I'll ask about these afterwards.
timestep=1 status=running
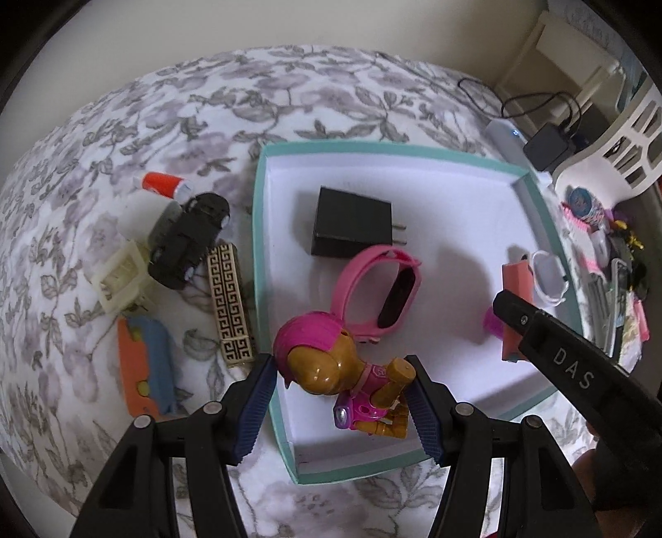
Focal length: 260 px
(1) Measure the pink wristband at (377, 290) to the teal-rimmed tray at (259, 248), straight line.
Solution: 8.4 cm
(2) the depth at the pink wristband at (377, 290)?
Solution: 17.6 cm
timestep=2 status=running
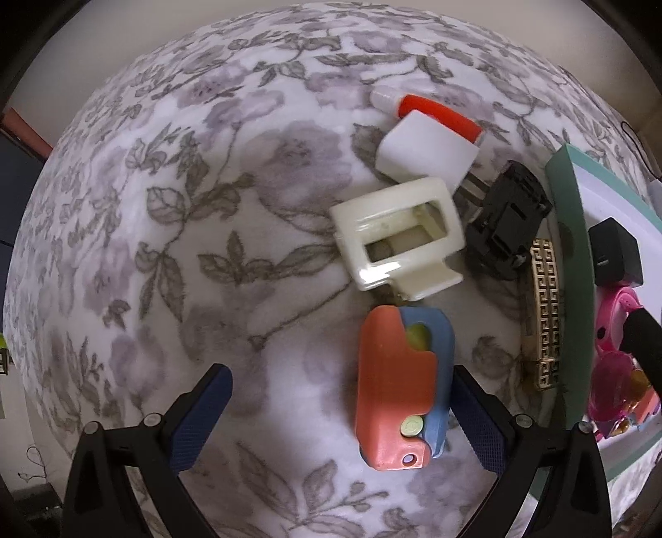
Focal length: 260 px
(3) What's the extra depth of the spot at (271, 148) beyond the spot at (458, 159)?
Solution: 3.7 cm
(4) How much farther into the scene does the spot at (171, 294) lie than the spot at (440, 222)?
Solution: 2.7 cm
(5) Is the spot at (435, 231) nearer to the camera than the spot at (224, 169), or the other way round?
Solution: the spot at (435, 231)
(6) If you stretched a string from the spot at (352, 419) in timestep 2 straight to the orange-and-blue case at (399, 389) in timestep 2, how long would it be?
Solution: 3.4 cm
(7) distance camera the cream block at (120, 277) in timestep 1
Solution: 13.3 cm
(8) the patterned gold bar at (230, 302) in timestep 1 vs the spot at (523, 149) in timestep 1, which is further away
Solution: the spot at (523, 149) in timestep 1
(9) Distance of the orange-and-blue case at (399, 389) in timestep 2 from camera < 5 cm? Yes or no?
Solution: no
